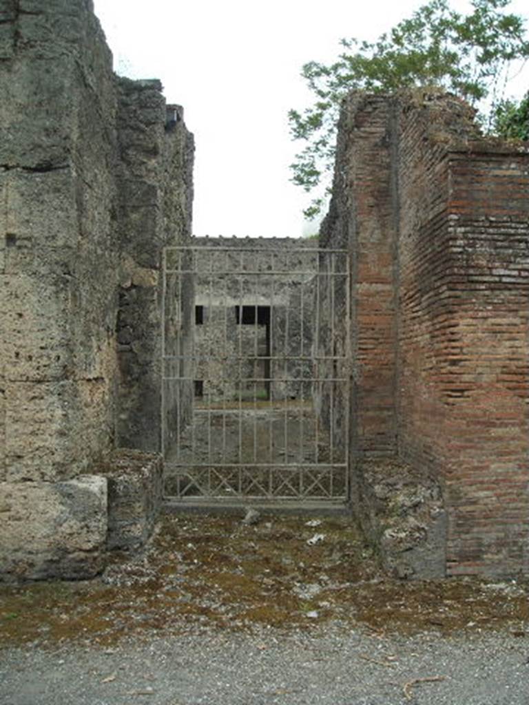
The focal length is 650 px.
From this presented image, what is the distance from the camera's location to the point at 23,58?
450 cm

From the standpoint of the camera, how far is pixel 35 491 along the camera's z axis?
14.5ft

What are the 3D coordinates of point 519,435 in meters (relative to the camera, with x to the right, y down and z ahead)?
(1.77, 0.58, 4.51)

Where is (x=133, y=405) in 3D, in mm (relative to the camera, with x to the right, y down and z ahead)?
(-1244, 509, 6176)

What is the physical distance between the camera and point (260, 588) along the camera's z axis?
4.38 meters

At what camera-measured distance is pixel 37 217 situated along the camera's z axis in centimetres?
447

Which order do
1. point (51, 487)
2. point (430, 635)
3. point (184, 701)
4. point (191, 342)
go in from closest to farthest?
point (184, 701), point (430, 635), point (51, 487), point (191, 342)

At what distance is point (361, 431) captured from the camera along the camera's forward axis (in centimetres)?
611

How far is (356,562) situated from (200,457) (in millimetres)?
3469

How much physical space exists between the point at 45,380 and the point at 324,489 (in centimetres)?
325

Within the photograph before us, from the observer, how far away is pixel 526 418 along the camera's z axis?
450 cm

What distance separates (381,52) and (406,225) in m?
16.3

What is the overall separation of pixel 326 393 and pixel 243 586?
6057mm

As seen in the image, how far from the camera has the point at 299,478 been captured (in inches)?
253

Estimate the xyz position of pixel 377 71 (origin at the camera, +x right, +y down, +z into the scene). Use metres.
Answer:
(3.30, -8.24, 18.97)

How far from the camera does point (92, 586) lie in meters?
4.38

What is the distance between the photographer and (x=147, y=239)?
20.4 ft

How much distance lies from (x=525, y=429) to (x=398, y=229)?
92.6 inches

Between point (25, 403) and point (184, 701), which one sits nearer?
point (184, 701)

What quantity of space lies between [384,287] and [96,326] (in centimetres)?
269

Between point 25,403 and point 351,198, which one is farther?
point 351,198

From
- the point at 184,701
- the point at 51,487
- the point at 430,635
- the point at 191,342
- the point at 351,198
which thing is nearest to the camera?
the point at 184,701

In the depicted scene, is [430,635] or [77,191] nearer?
[430,635]
